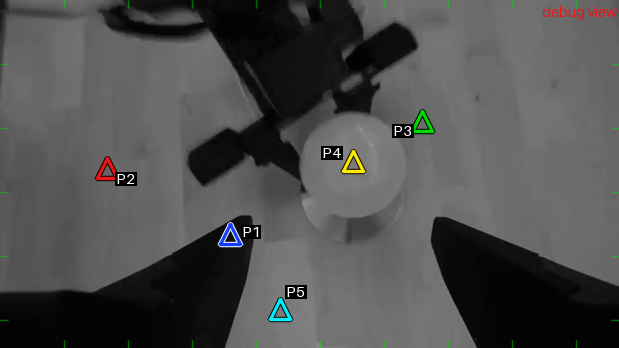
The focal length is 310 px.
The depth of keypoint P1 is 9 cm.
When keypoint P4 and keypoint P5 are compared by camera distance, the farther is keypoint P5.
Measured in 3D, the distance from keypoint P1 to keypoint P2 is 34 cm.
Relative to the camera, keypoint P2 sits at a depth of 35 cm.
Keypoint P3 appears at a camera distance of 31 cm.
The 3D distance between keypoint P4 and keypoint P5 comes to 19 cm.
